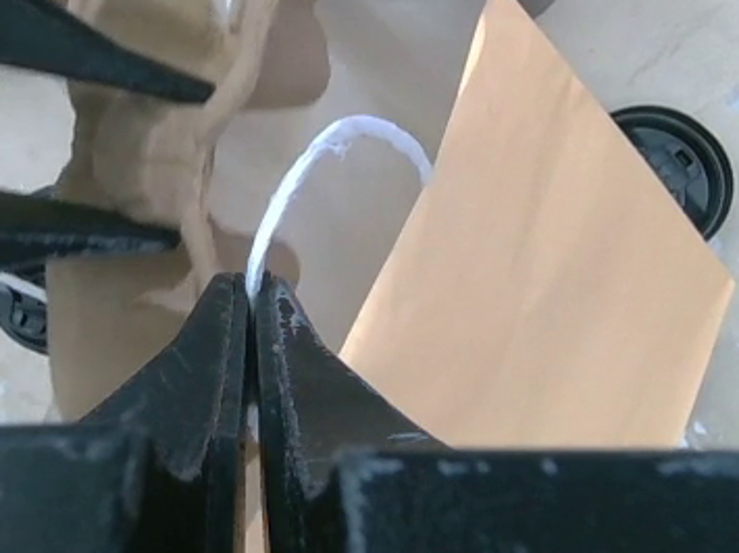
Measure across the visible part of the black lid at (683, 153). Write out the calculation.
Physical span ~ 7.4 cm
Endpoints: (648, 106), (727, 210)
Span in pixels = sqrt((727 - 648)**2 + (210 - 106)**2) = 131 px
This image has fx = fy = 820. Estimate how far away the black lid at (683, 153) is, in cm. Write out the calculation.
Depth = focal length * physical span / span in pixels = 820 * 7.4 / 131 = 46.3 cm
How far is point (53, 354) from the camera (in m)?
0.270
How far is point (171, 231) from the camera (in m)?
0.224
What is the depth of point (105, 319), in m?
0.266
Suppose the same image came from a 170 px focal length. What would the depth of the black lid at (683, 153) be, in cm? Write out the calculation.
Depth = focal length * physical span / span in pixels = 170 * 7.4 / 131 = 9.6 cm
